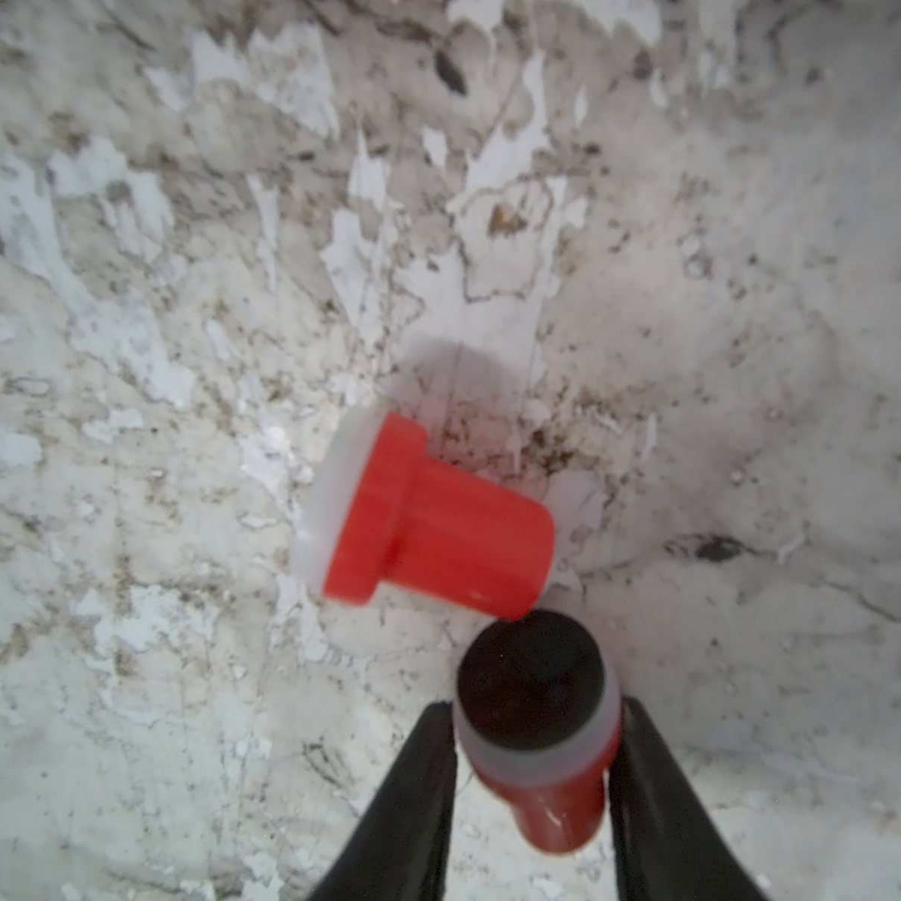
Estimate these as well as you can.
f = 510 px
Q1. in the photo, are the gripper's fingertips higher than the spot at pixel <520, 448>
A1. no

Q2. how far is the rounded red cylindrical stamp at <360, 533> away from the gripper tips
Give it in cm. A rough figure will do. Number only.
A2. 6

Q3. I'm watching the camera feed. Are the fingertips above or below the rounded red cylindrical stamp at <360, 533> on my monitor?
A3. below

